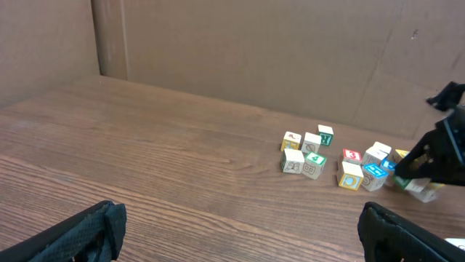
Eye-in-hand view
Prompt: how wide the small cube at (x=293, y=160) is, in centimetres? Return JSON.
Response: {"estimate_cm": 4}

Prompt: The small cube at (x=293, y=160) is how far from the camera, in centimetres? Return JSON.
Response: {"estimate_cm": 39}

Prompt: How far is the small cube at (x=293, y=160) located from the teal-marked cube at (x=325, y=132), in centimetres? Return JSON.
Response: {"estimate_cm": 14}

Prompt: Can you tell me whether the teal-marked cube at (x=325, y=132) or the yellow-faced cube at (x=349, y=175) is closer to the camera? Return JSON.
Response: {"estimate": "yellow-faced cube"}

